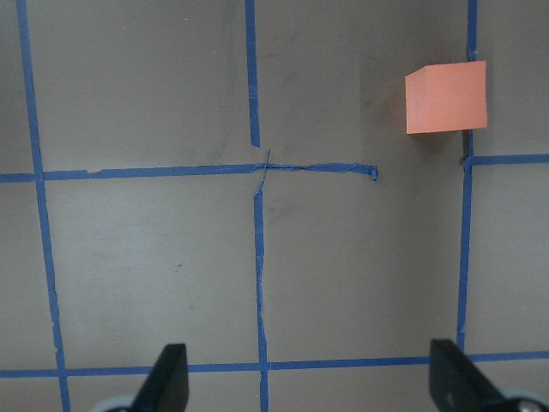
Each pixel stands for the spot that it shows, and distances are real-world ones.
how far is it point column 37, row 297 to point column 121, row 148 -> Straight-line distance, point column 37, row 297 to point column 121, row 148: 204 millimetres.
Quick one: depth of point column 399, row 243? -> Point column 399, row 243 has a depth from the camera of 460 millimetres.
what is distance of point column 37, row 297 to the camera -> The camera is separated from point column 37, row 297 by 465 millimetres.
